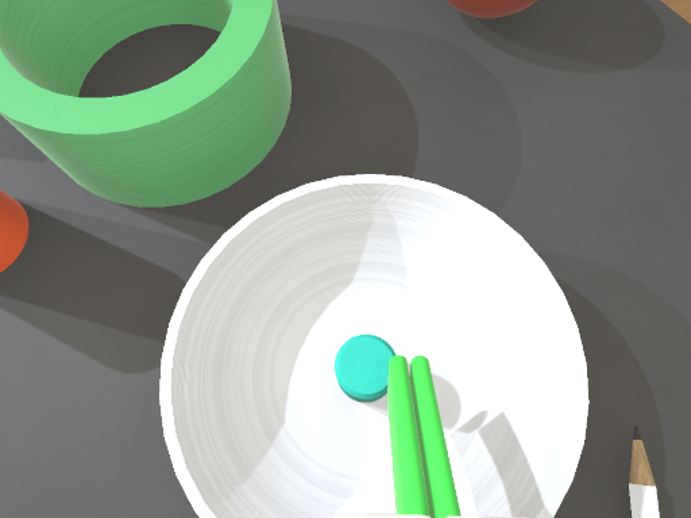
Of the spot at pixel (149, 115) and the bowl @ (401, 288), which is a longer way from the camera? the bowl @ (401, 288)
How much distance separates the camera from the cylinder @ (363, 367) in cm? 13.9 cm
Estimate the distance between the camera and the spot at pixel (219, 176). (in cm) 17.8 cm
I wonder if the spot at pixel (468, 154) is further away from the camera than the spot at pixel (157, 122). yes
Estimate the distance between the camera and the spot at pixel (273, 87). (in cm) 17.2 cm
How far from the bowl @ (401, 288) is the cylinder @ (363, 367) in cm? 3.9 cm
